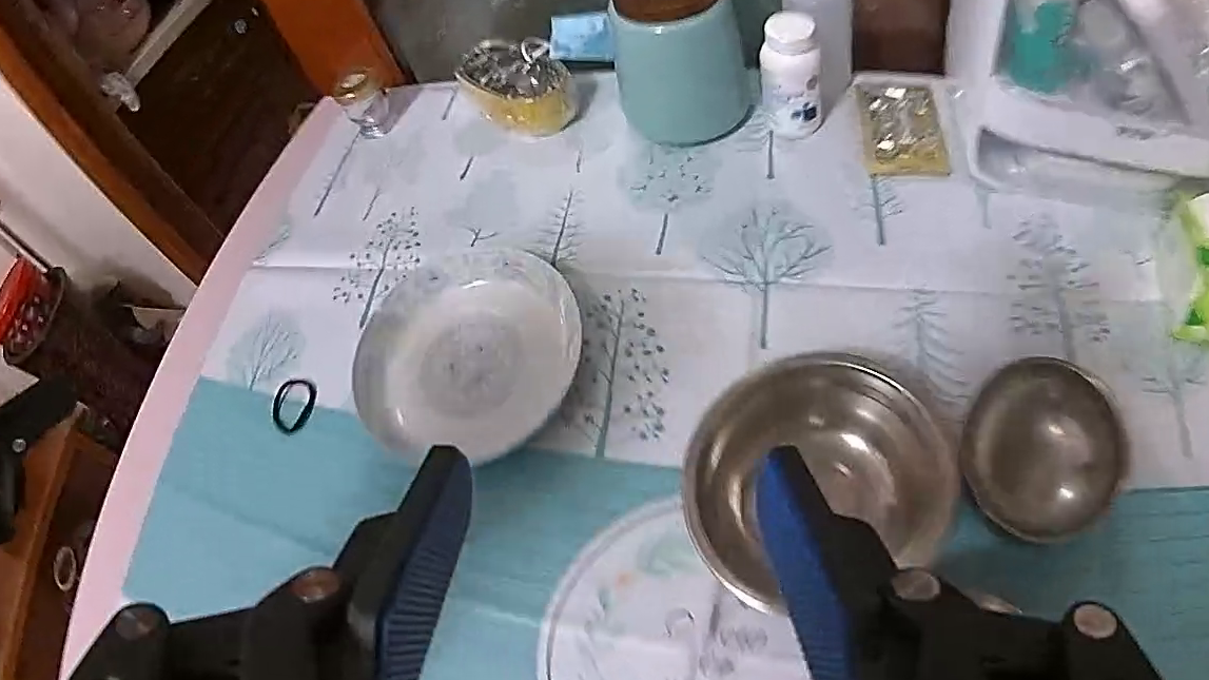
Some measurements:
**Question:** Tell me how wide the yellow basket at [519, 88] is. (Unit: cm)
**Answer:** roughly 8.6 centimeters

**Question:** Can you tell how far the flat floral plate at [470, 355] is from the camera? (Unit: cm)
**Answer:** Approximately 46.1 centimeters.

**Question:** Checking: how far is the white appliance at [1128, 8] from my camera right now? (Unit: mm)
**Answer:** 271 millimeters or so.

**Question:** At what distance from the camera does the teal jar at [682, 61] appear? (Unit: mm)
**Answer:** About 470 millimeters.

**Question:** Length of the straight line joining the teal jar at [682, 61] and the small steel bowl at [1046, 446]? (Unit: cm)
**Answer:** roughly 37.0 centimeters

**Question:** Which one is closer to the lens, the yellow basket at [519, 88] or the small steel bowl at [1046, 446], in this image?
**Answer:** The small steel bowl is the nearer one.

